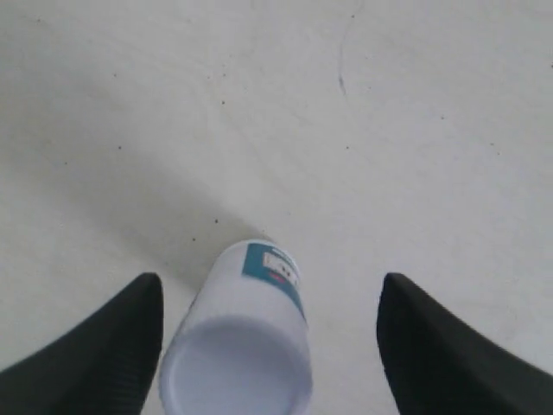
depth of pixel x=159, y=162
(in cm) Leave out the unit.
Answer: 16.6
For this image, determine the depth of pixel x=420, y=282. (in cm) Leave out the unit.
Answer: 16.9
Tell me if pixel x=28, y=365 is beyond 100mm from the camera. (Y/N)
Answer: N
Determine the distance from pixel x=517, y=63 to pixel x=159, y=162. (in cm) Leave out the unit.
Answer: 14.0
